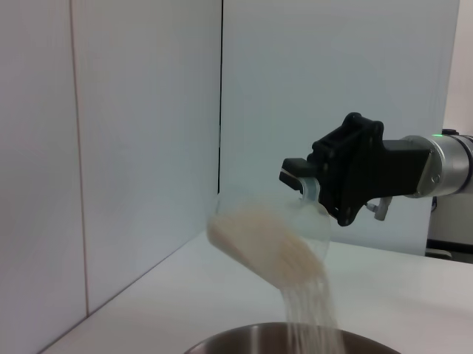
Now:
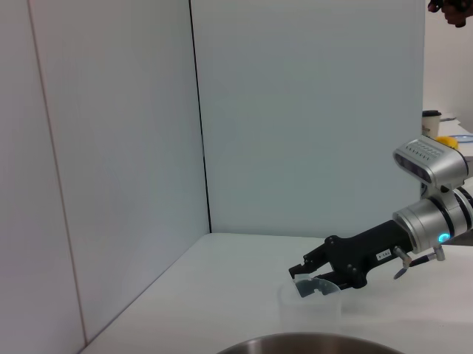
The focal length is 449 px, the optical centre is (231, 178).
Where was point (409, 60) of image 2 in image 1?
[434, 73]
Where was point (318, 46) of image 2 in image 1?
[344, 50]
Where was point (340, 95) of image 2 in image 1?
[361, 101]
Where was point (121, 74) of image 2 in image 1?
[149, 56]
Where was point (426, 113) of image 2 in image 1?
[445, 131]
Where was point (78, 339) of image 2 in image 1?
[81, 310]
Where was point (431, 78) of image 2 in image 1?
[452, 98]
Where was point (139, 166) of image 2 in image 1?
[156, 149]
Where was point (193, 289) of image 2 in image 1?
[195, 276]
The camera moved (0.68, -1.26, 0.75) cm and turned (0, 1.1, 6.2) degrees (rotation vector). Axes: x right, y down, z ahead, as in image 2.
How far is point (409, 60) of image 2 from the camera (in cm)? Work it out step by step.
In image 1: (434, 73)
Lens distortion: small
Without the rotation = (434, 73) rotated by (0, -1.1, -6.2) degrees = (411, 53)
Disparity in y = 53 - 60 = -7 px, too small to triangulate
Depth ≈ 73.8 cm
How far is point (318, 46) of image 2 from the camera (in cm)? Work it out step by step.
In image 1: (344, 50)
Lens distortion: small
Without the rotation = (344, 50) rotated by (0, -1.1, -6.2) degrees = (321, 40)
Disparity in y = 40 - 46 = -6 px, too small to triangulate
Depth ≈ 77.5 cm
